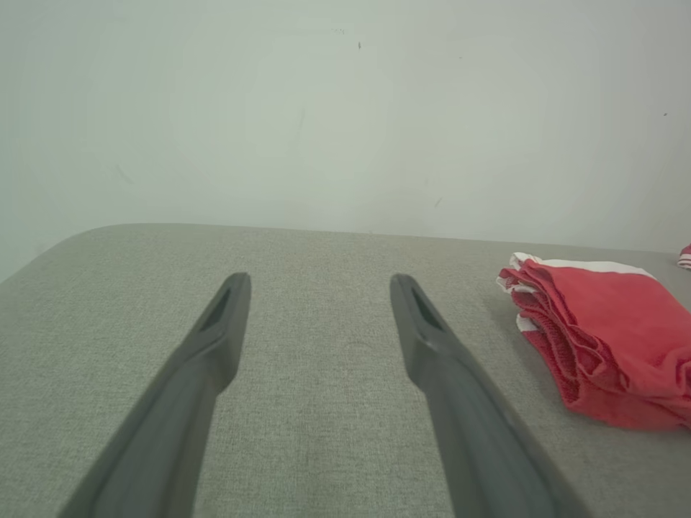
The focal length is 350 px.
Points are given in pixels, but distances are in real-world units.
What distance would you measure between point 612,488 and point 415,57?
603 millimetres

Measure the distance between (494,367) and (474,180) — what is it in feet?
1.60

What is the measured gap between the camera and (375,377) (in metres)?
0.26

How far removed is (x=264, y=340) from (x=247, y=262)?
12.9cm

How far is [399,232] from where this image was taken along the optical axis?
71.8 centimetres

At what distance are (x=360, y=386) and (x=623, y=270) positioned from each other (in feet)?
0.90

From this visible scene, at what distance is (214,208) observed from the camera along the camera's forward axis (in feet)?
2.13

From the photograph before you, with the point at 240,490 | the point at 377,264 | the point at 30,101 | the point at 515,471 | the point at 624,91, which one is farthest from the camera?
the point at 624,91

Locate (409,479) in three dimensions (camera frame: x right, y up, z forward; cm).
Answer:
(3.8, -12.8, 20.0)

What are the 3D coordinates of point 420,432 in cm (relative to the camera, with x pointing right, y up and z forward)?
(4.9, -11.2, 22.5)

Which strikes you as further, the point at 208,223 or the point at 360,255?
the point at 208,223

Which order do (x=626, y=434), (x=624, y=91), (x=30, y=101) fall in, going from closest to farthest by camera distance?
(x=626, y=434)
(x=30, y=101)
(x=624, y=91)

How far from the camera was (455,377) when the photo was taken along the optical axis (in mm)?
74

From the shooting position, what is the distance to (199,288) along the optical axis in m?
0.33

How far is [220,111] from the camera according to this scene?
0.58 metres

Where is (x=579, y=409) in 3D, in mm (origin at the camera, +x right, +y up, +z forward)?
(159, -102, 243)

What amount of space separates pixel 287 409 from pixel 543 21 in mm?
702

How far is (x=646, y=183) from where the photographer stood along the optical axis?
2.407 ft

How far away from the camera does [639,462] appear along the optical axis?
22.8 cm

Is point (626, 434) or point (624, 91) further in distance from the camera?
point (624, 91)

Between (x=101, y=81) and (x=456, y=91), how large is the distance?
23.46 inches

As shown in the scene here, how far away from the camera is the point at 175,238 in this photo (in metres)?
0.43

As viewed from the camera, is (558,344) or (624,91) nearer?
(558,344)
